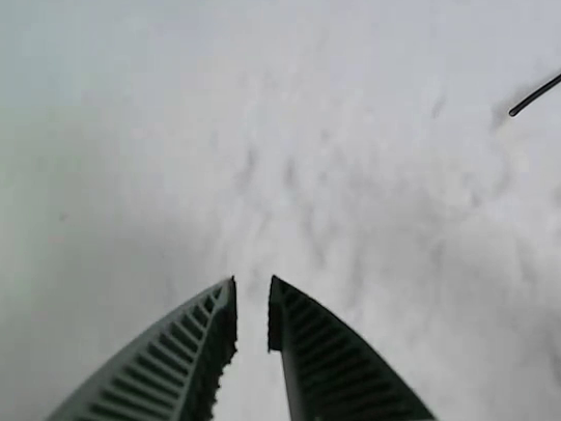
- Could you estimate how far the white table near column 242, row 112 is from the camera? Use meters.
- 0.234 m.
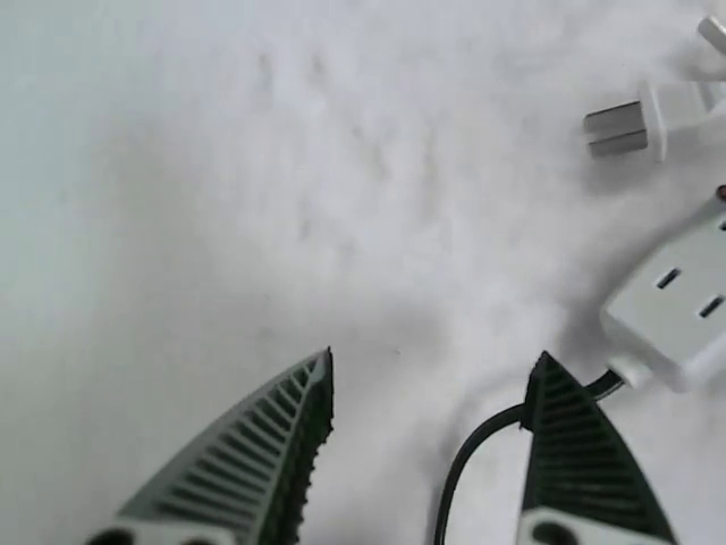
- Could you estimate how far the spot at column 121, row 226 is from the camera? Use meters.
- 0.192 m.
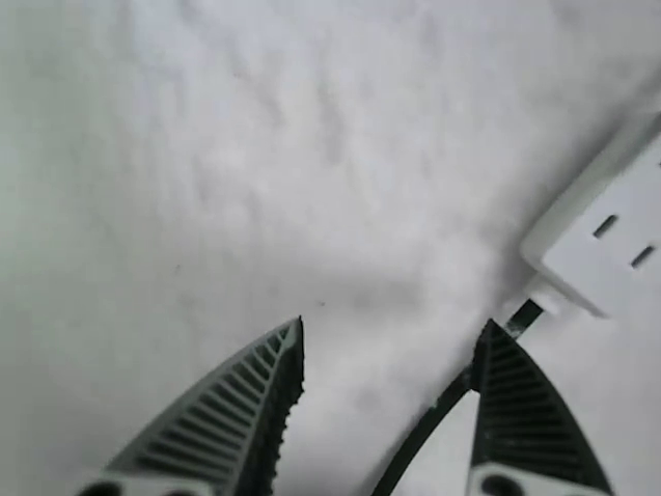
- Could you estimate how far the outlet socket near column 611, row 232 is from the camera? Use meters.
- 0.117 m.
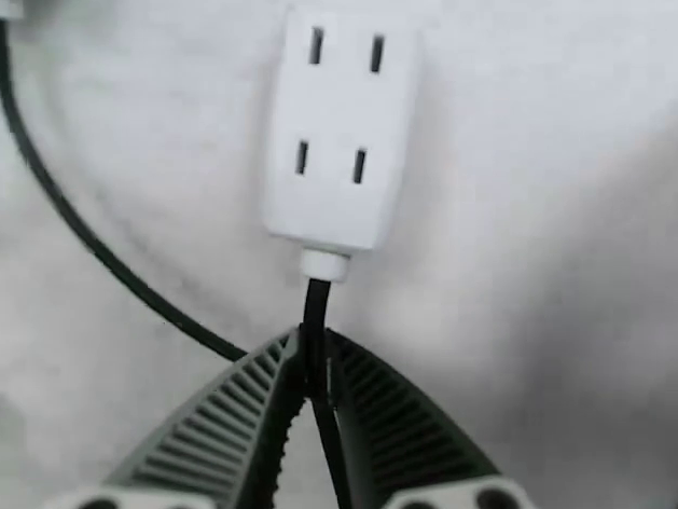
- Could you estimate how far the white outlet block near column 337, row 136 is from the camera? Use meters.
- 0.102 m.
